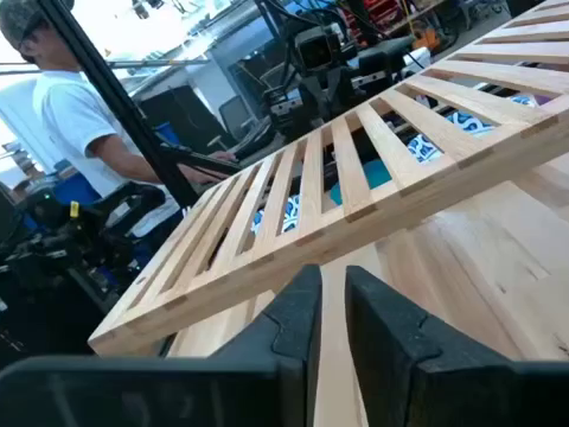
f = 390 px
1. Are the camera and the spot at pixel 211,397 separated by more than 81 mm? Return a boolean.
false
2. How far away does the spot at pixel 193,20 sit from the point where this was shot, in millimetres?
4908
3. what is distance between the spot at pixel 211,397 and the spot at pixel 225,49
(Unit: millimetres)
5476
4. Roughly how far is the spot at pixel 464,242 from the spot at pixel 126,46 in the actual scene, in millimetres?
5277
5. Note to self: check how much farther the spot at pixel 516,255 is from the camera than the spot at pixel 472,190. (Unit: millimetres)
155
6. Is the spot at pixel 225,49 less than 10000 mm out from the lens? Return a boolean.
true
